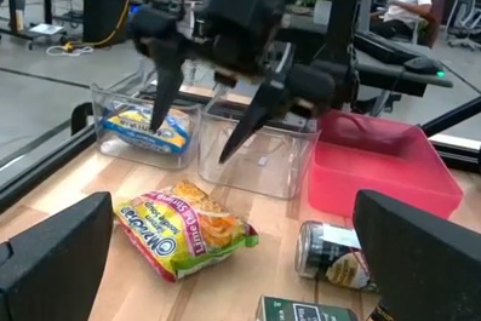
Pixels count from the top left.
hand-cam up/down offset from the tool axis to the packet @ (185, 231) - 17 centimeters down.
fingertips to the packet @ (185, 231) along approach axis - 25 centimeters.
